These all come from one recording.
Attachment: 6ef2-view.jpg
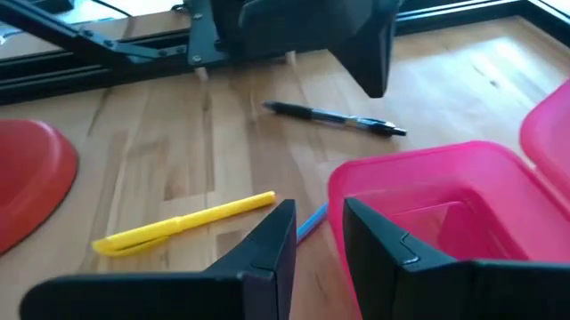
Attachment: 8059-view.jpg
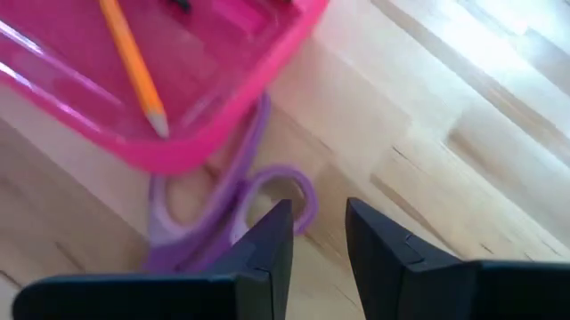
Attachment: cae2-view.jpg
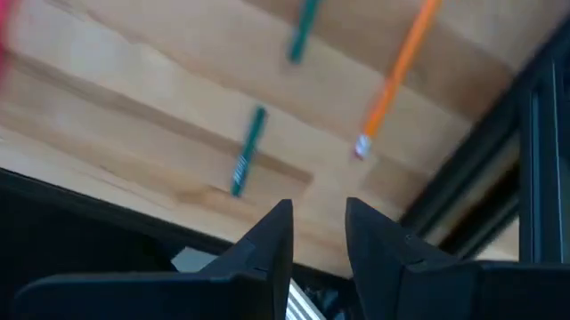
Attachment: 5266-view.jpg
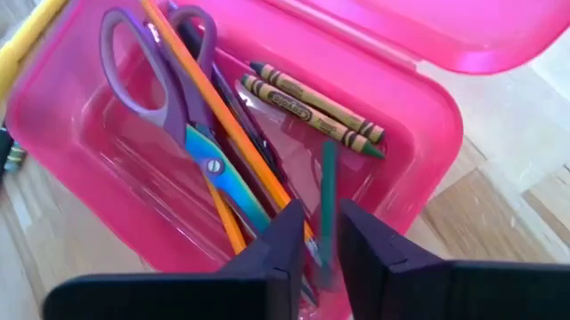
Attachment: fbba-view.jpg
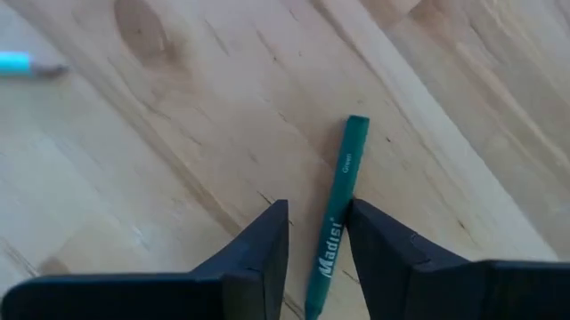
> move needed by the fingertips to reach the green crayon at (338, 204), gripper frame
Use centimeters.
0.6 centimeters right, 0.7 centimeters up, 0.9 centimeters back
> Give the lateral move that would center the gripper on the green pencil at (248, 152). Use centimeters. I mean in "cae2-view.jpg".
4.3 centimeters left
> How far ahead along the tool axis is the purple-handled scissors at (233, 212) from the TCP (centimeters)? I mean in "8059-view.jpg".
1.5 centimeters
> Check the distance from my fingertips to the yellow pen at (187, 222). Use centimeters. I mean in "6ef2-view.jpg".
14.6 centimeters
